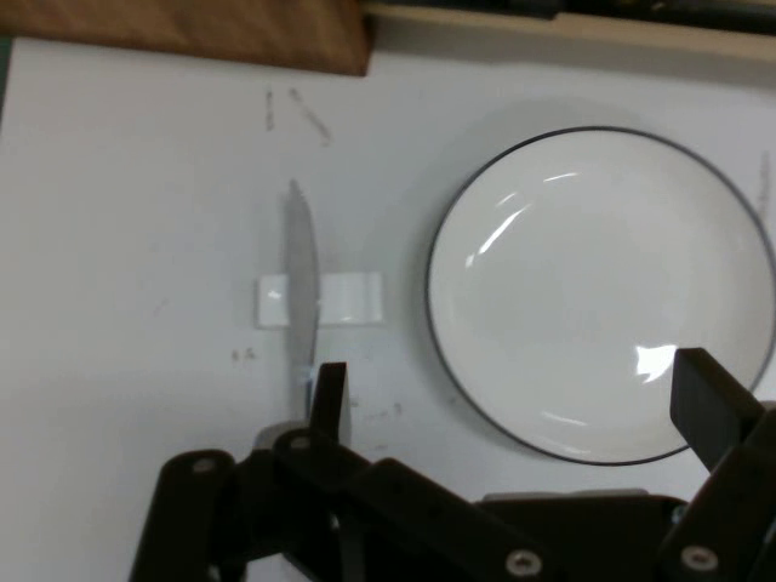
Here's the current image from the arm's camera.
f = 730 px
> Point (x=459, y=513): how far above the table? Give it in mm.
319
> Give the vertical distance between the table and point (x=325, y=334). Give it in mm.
0
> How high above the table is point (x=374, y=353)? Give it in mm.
0
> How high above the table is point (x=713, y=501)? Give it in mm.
315
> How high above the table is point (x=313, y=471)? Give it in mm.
301
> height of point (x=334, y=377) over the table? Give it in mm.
258
